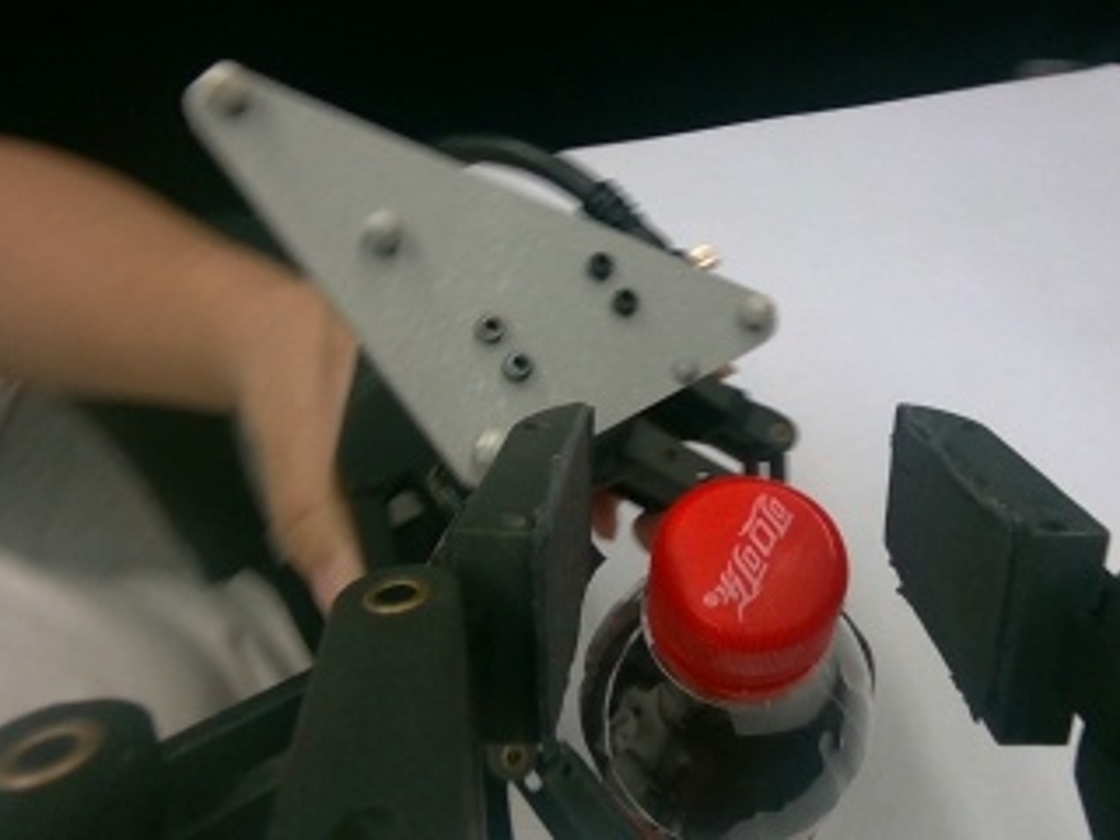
The physical width of the red cap comes out to 25 millimeters.
The distance from the camera to the red cap is 94 millimeters.
